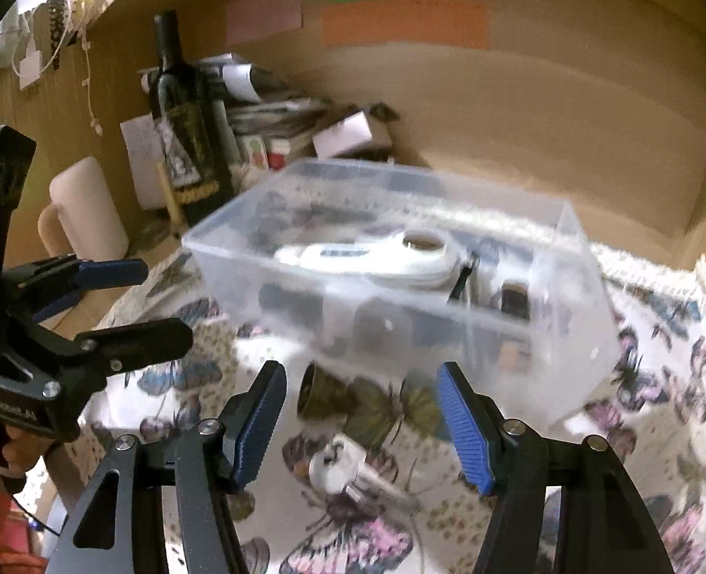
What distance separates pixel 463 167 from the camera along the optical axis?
1.114ft

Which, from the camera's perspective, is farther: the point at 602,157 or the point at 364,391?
the point at 602,157

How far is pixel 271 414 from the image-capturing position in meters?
0.095

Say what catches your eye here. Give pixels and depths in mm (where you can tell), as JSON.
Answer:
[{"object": "dark wine bottle", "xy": [188, 117], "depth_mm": 251}, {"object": "white roll", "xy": [88, 210]}, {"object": "clear plastic bin", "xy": [582, 360]}]

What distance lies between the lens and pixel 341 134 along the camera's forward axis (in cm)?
30.9

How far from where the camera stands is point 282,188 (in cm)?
26.8

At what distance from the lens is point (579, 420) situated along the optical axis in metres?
0.136

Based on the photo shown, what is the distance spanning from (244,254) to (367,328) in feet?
0.261

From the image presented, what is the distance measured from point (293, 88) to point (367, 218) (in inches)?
9.06

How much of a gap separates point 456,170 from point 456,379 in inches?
12.58

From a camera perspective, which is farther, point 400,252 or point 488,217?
point 488,217

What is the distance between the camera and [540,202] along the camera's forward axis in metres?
0.209

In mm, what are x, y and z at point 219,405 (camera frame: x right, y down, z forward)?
(-86, 75, 169)

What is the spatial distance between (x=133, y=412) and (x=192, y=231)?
0.449 ft

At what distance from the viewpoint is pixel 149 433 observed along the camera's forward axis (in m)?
0.149

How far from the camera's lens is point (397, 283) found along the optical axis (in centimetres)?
22.3

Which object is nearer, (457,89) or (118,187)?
(457,89)

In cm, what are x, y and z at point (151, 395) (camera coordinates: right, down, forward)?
(-14.6, 7.7, 17.1)
